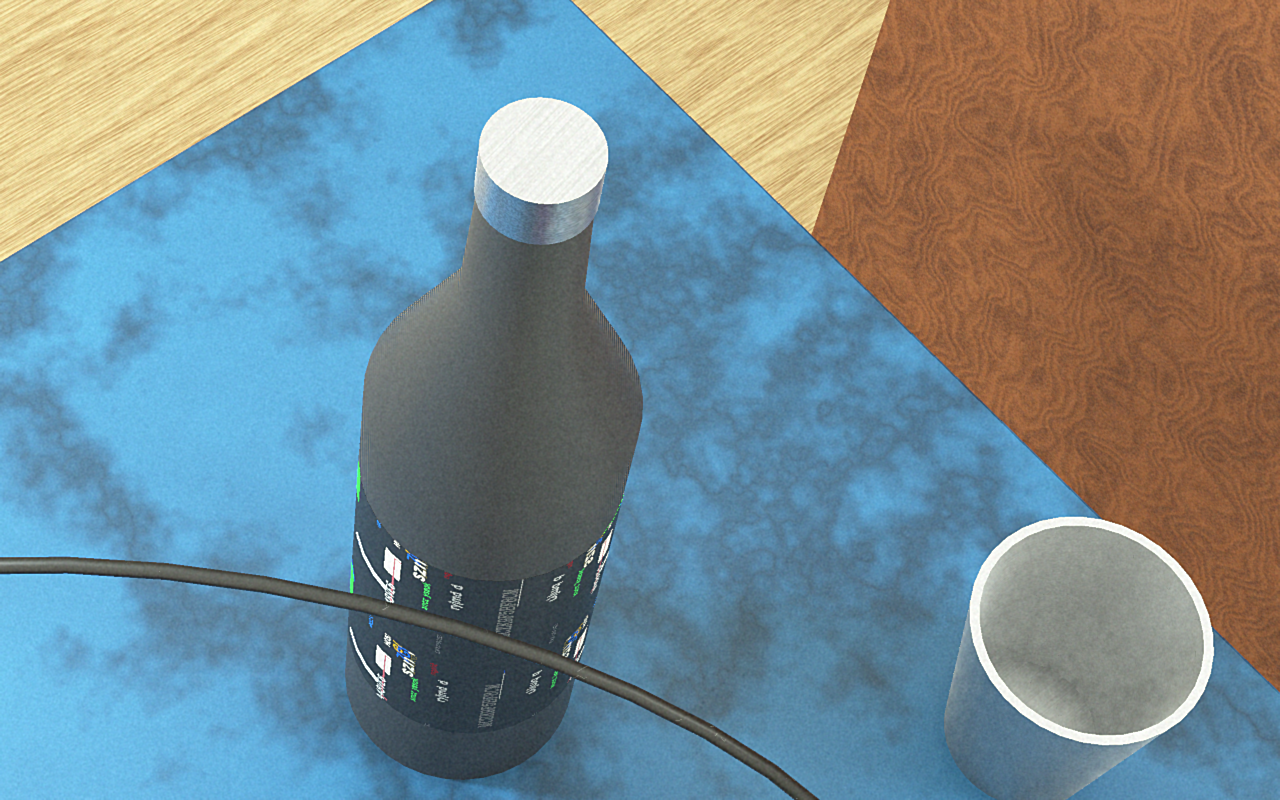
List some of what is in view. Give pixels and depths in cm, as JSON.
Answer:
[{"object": "bottle", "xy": [493, 462], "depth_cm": 65.0}]

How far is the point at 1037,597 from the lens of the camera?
32.82 inches

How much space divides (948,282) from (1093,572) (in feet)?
2.166

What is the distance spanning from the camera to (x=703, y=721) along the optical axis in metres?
0.671

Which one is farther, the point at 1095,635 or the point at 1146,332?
the point at 1146,332

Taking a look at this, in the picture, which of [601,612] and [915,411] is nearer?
[601,612]

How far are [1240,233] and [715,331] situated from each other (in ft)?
1.389

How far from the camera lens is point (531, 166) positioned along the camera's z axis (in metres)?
0.579

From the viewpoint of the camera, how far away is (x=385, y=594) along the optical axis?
72.8 centimetres

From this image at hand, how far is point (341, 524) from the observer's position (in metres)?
0.863

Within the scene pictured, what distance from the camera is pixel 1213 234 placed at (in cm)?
125.9

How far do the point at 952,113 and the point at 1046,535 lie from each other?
0.605m

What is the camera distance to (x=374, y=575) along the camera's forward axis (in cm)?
72.7

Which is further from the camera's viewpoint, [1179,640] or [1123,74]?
[1123,74]

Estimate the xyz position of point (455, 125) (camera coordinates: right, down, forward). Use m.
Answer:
(-0.070, -0.104, 0.952)

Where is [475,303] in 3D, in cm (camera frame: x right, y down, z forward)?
(-4.1, -2.4, 62.1)

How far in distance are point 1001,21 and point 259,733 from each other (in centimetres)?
64.2

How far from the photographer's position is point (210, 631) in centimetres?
83.7
